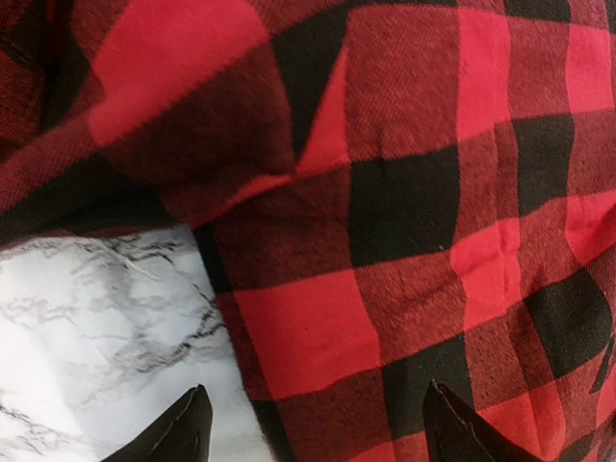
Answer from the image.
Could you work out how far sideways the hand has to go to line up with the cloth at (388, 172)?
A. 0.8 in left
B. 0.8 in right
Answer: B.
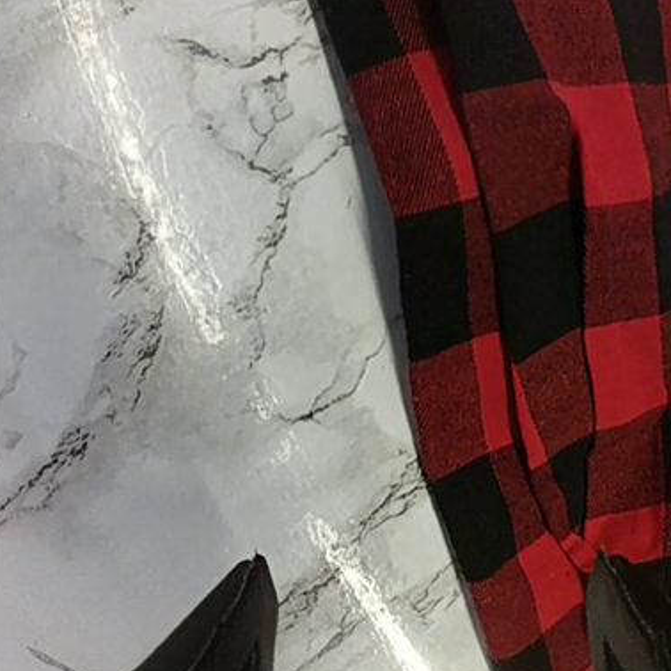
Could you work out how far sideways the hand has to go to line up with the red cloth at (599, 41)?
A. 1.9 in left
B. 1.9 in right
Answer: B.
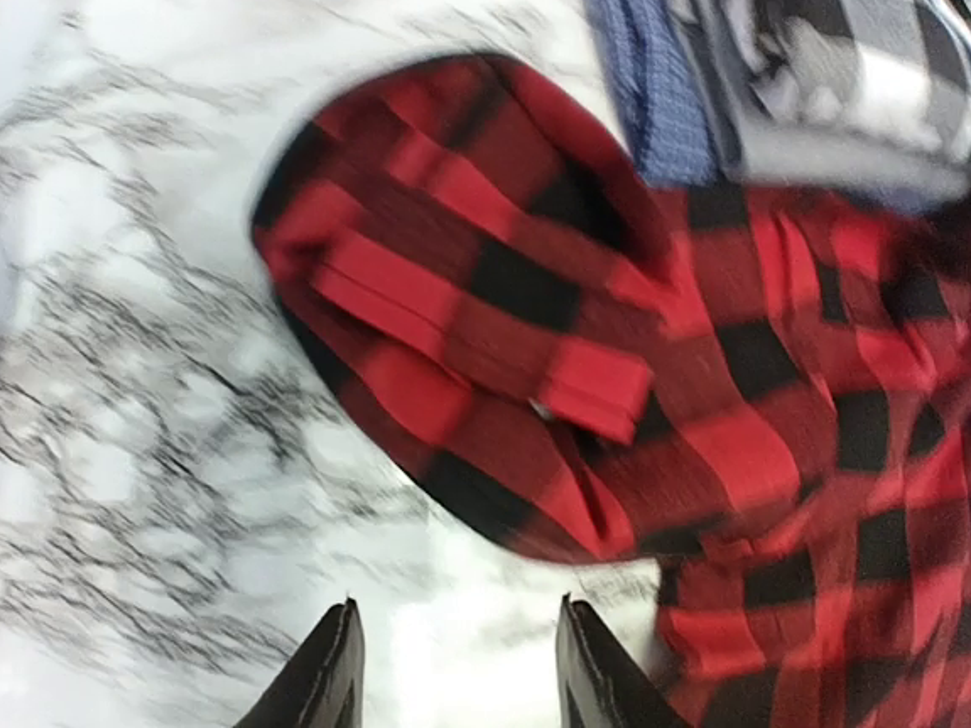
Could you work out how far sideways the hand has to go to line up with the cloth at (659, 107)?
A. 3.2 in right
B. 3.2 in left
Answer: A.
